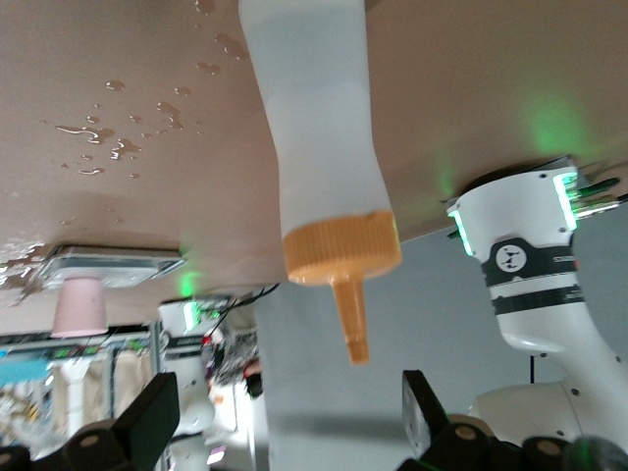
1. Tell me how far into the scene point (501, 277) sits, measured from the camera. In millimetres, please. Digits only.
517
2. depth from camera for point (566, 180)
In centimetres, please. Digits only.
52.9
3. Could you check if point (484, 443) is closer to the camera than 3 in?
no
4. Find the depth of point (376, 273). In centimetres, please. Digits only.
15.6
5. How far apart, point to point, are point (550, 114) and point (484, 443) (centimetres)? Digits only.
39.6
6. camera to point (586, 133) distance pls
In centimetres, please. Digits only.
44.9
